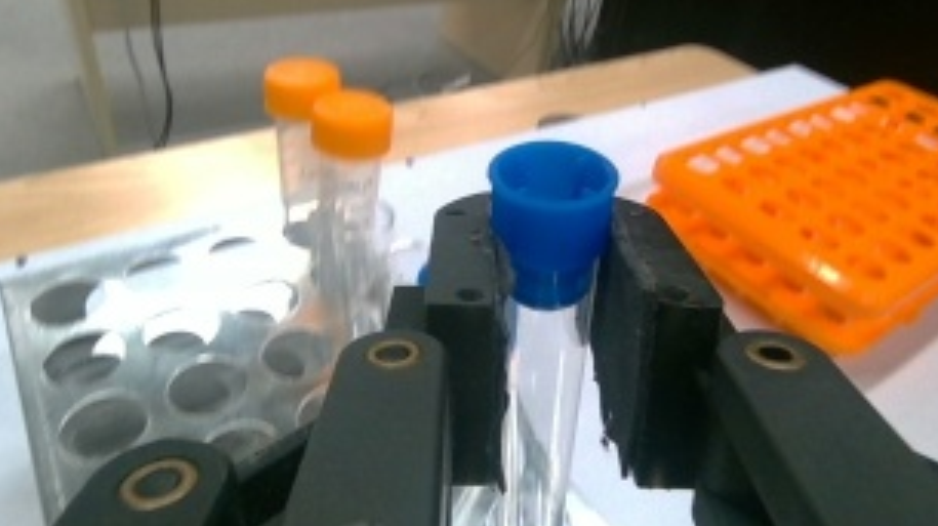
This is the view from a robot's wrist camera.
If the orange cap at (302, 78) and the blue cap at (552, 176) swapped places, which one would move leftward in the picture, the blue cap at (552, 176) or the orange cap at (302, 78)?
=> the blue cap
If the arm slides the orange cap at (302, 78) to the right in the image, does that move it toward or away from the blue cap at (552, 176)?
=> toward
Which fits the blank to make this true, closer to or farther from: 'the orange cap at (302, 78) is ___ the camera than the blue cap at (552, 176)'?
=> farther from
